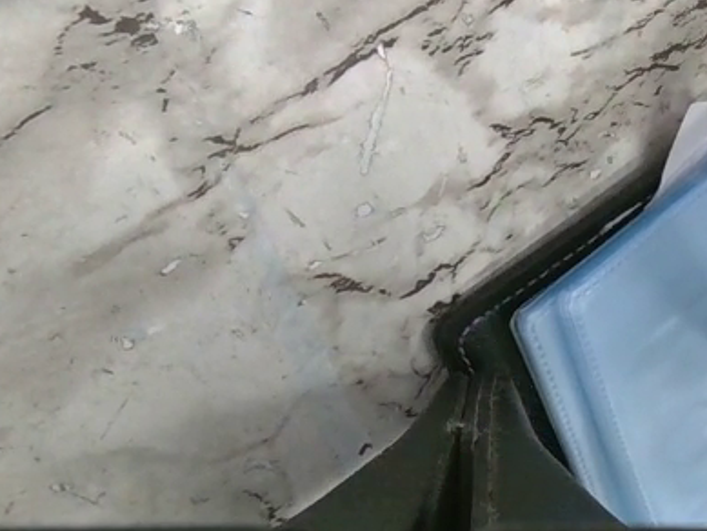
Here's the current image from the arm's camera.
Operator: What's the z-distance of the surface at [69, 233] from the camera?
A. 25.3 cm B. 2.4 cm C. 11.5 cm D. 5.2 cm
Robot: C
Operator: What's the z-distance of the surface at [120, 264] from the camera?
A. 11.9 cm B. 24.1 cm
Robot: A
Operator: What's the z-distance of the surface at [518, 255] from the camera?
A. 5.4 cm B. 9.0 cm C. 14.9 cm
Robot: C
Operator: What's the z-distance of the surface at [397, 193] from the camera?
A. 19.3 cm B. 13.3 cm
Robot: B
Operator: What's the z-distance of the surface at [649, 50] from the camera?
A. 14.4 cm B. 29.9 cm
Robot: A
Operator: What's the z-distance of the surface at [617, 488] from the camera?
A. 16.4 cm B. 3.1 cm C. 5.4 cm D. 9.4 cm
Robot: A
